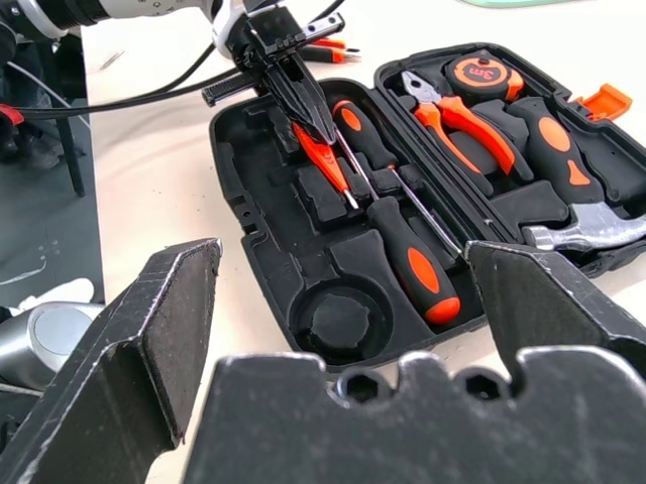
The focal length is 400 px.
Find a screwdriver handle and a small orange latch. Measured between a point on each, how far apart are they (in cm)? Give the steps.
Screwdriver handle: at (425, 281), depth ≈ 23.3 cm
Small orange latch: at (607, 105), depth ≈ 32.7 cm
Offset in the image plane ≈ 22.1 cm
Depth offset = 32.7 − 23.3 = 9.4 cm
Total distance = √(offset in the image plane² + depth offset²) = √(22.1² + 9.4²) = 24.0 cm
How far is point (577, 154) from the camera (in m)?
0.288
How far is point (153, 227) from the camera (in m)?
0.297
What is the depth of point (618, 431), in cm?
4.3
